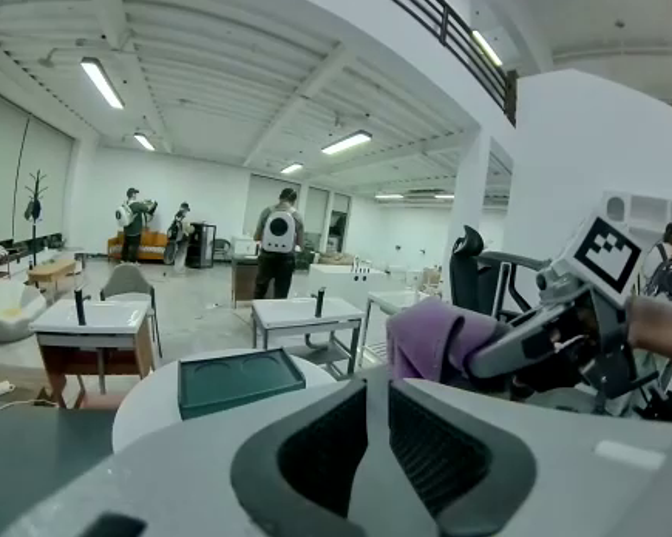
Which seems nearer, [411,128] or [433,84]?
[433,84]

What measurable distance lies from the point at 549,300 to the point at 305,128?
13.459 feet

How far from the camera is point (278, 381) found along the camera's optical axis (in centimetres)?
45.4

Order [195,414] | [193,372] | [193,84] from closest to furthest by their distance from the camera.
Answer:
[195,414]
[193,372]
[193,84]

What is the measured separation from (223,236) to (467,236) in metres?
5.568

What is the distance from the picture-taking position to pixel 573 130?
160.3cm

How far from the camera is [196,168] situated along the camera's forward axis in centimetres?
492.5

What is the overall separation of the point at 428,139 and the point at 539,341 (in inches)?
144.97

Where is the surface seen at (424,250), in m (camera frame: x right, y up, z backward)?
(1.955, 0.403, -4.945)

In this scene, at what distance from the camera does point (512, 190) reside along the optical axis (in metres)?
2.349

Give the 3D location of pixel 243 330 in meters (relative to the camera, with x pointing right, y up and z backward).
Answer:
(-1.128, -0.746, -2.760)

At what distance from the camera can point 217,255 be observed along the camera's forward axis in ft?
18.632

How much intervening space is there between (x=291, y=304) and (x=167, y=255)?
4.296 m

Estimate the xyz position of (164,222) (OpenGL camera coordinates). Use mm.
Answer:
(-3921, 1001, -4845)

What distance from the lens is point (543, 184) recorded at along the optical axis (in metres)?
1.995

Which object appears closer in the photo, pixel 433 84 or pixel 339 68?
pixel 433 84

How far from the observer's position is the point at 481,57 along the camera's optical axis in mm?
1923

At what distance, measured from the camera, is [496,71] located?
6.936 feet

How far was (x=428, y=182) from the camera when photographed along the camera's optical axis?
4530mm

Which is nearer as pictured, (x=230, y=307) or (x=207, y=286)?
(x=230, y=307)

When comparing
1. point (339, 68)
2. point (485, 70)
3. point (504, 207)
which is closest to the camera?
point (339, 68)

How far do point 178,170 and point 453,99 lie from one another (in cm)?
562.7

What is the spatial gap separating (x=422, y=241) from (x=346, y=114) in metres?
3.166
